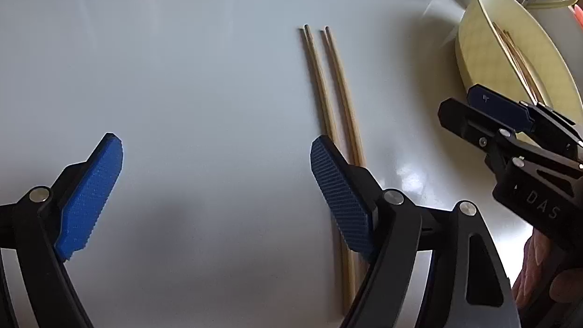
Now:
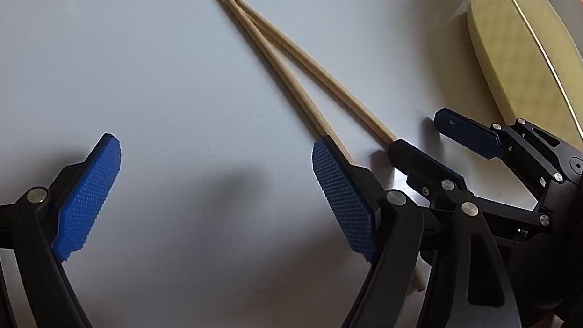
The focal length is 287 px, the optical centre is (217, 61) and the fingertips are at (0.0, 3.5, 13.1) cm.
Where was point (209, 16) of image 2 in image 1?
[221, 42]
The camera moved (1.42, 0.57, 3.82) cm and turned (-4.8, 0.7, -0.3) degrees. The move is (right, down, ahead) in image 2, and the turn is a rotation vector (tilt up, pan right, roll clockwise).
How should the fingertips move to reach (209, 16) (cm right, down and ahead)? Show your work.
Match in image 1: (221, 42)
Lens distortion: small
Without the rotation = (221, 42) rotated by (4.8, -0.7, 0.3) degrees = (218, 18)
Parallax in x = 218 - 209 = 9 px, too small to triangulate
Estimated depth: about 19.2 cm
Right of the camera = (x - centre x) * depth / focal length = (209 - 217) * 19.2 / 287 = -0.5 cm
Down from the camera = (y - centre y) * depth / focal length = (16 - 61) * 19.2 / 287 = -3.0 cm
Offset = (right, down, depth) - fingertips = (-0.5, -3.0, 19.2) - (0.0, 3.5, 13.1) = (-0.5, -6.5, 6.1) cm
Between the fingers? no
